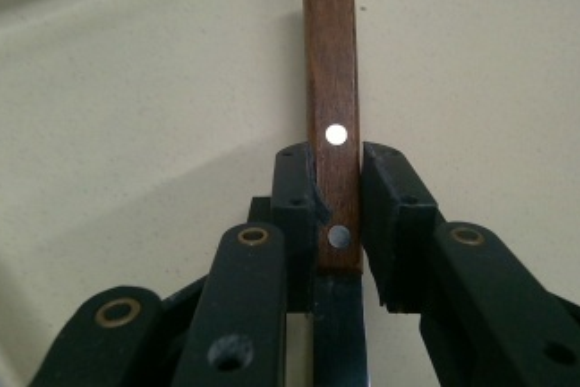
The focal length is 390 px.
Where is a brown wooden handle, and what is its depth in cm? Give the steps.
Position in the image: (335, 61)
Endpoints: (308, 116), (356, 114)
Size in the image = sqrt((356 - 308)**2 + (116 - 114)**2) = 48 px
Physical size ~ 1.2 cm
Distance = focal length * physical size / size in the image = 390 * 1.2 / 48 = 9.8 cm
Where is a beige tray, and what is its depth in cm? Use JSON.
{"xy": [111, 76], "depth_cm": 11.3}
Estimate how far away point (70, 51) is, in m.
0.112
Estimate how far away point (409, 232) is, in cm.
7.5
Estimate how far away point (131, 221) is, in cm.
10.3
